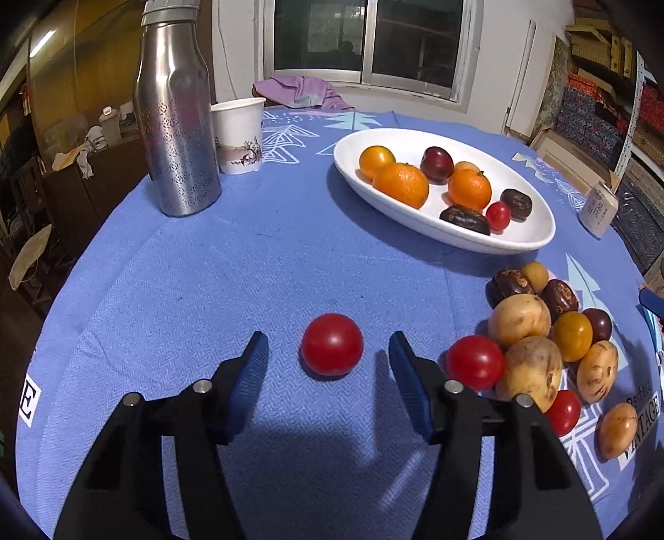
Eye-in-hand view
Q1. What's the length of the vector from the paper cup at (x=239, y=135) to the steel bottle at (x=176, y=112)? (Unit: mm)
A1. around 93 mm

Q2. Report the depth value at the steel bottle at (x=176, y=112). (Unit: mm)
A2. around 147 mm

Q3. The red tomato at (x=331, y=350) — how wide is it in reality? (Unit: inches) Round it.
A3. around 1 in

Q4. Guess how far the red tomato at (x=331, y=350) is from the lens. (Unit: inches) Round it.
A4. around 4 in

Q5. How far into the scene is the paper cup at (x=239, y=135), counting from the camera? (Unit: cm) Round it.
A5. around 23 cm

